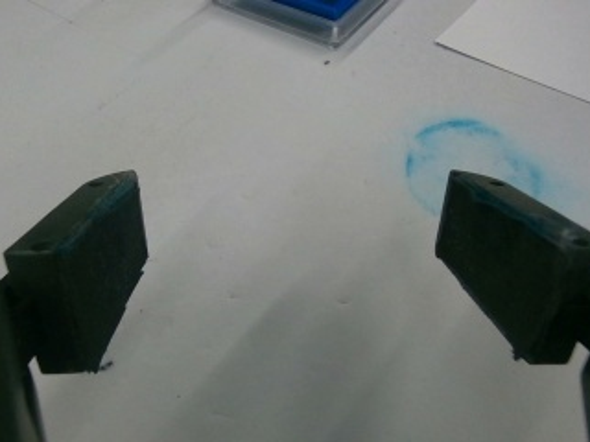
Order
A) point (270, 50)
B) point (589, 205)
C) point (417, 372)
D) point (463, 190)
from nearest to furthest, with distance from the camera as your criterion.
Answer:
1. point (463, 190)
2. point (417, 372)
3. point (589, 205)
4. point (270, 50)

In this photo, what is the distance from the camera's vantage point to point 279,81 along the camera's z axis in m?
0.187

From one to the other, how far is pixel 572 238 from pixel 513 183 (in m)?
0.082

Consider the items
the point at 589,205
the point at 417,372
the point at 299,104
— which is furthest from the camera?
the point at 299,104

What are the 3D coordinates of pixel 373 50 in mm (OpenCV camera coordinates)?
(37, -81, 191)

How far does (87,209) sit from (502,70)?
174 mm

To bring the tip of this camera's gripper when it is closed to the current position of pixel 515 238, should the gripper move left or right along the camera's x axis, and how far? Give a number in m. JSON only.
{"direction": "right", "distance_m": 0.045}

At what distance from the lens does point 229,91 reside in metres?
0.188

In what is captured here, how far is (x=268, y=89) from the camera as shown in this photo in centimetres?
18.5

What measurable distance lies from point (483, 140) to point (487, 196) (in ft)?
0.263

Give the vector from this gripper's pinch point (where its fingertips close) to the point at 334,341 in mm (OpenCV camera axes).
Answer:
(14, 42, 16)

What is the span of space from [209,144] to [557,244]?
0.135 metres

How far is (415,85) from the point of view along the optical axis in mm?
176

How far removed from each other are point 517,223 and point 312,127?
0.345 ft

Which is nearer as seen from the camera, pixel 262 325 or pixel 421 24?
pixel 262 325

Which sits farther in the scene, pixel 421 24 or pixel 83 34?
pixel 83 34

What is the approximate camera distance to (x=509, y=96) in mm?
167

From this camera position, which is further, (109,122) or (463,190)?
(109,122)

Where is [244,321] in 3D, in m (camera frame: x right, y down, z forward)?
(-0.017, 0.033, 0.130)

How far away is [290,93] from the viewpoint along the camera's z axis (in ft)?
0.598

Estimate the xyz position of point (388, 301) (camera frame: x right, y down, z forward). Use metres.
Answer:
(0.029, 0.026, 0.129)

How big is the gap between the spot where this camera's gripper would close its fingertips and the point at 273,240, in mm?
39

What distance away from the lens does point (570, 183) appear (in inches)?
5.68

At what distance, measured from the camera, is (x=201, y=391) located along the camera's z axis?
12.0cm

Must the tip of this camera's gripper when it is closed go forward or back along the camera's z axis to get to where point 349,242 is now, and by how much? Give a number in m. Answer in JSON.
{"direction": "forward", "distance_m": 0.033}

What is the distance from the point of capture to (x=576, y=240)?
2.82 inches

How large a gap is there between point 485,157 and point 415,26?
0.084 metres
